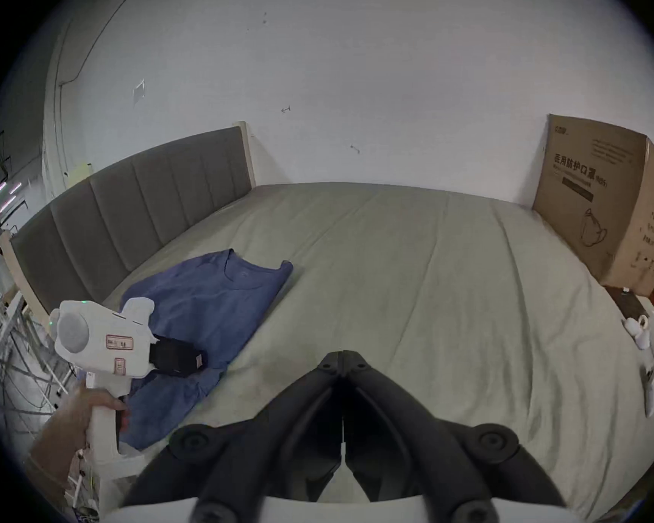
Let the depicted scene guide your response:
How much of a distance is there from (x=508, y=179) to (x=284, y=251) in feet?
3.355

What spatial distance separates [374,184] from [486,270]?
0.680 metres

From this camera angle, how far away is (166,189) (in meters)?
0.625

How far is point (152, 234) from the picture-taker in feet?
1.987

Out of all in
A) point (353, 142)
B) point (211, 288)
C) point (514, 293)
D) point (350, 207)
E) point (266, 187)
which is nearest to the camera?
point (514, 293)

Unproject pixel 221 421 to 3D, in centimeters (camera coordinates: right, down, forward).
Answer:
(-14.1, 20.5, 20.7)

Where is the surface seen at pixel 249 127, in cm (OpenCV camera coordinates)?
(-42.6, -72.0, 97.3)

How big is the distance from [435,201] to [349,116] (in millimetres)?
530

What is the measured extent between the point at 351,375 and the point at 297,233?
1.735 feet

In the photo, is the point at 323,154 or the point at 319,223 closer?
the point at 319,223

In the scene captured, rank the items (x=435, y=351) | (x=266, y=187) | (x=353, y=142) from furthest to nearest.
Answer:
(x=266, y=187) > (x=353, y=142) > (x=435, y=351)

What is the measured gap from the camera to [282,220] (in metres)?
0.671

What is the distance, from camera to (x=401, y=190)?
837 mm

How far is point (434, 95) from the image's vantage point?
64.2 centimetres

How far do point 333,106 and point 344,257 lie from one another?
0.769 metres

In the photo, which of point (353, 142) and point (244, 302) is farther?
point (353, 142)

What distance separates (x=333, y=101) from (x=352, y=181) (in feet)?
1.315

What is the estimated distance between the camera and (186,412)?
0.692ft

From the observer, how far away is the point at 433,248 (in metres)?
0.474

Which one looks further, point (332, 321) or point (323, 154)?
point (323, 154)

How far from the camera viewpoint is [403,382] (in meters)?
0.237

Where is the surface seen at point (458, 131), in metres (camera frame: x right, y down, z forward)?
(0.552, -0.565, 0.694)

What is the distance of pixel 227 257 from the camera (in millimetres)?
517
